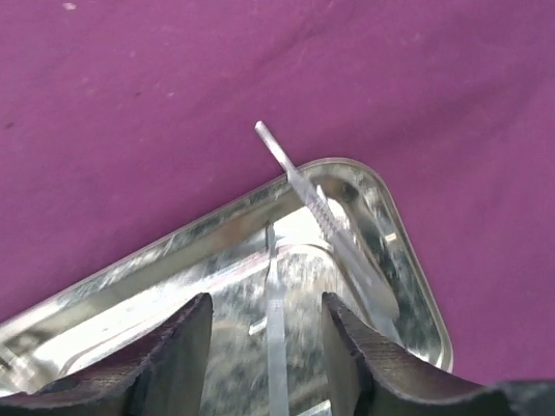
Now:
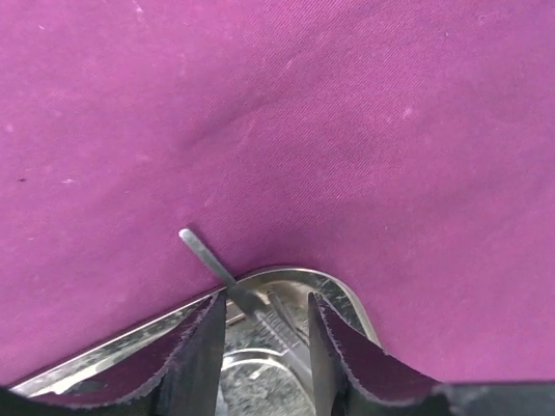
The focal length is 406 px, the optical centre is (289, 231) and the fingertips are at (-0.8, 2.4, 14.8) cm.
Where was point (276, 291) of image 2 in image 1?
[322, 184]
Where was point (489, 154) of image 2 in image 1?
[480, 69]
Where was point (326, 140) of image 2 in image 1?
[358, 60]
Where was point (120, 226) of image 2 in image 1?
[208, 127]
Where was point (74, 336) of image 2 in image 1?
[174, 209]
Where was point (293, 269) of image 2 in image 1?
[336, 162]
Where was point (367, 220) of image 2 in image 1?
[391, 120]
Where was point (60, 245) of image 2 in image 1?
[163, 143]
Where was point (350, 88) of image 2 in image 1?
[375, 21]
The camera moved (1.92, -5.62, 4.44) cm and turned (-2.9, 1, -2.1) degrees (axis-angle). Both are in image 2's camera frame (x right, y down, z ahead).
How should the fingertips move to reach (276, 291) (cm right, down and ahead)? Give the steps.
Match in image 1: (322, 184)
Lens distortion: small
Without the rotation = (322, 184) rotated by (2.9, -1, 2.1) degrees = (317, 164)
Disparity in y = 164 − 291 = -127 px
Pixels from centre = 164 − 231 = -67 px
Depth = (focal length × move down − pixels from centre × move ahead) ÷ disparity = (406 × (-5.62) − (-67) × 4.44) ÷ (-127) = (-2281.72 − (-297.48)) ÷ (-127) = -1984.24 ÷ (-127) = 15.6 cm
Right of the camera = (x − centre x) × depth ÷ focal length = (276 − 289) × 15.6 ÷ 406 = -0.5 cm
Down from the camera = (y − centre y) × depth ÷ focal length = (291 − 231) × 15.6 ÷ 406 = 2.3 cm
Offset = (right, down, depth) − fingertips = (-0.5, 2.3, 15.6) − (-0.8, 2.4, 14.8) = (0.3, -0.1, 0.8) cm
Would the fingertips close on that exact spot? maybe
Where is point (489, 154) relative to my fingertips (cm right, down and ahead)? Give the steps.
Match in image 1: (480, 69)
Lens distortion: small
Without the rotation = (480, 69) rotated by (2.9, -1, 2.1) degrees = (482, 53)
Disparity in y = 53 − 154 = -101 px
Pixels from centre = 53 − 231 = -178 px
Depth = (focal length × move down − pixels from centre × move ahead) ÷ disparity = (406 × (-5.62) − (-178) × 4.44) ÷ (-101) = (-2281.72 − (-790.32)) ÷ (-101) = -1491.4 ÷ (-101) = 14.8 cm
Right of the camera = (x − centre x) × depth ÷ focal length = (489 − 289) × 14.8 ÷ 406 = 7.3 cm
Down from the camera = (y − centre y) × depth ÷ focal length = (154 − 231) × 14.8 ÷ 406 = -2.8 cm
Offset = (right, down, depth) − fingertips = (7.3, -2.8, 14.8) − (-0.8, 2.4, 14.8) = (8.1, -5.2, 0.0) cm
Would the fingertips close on that exact spot? no
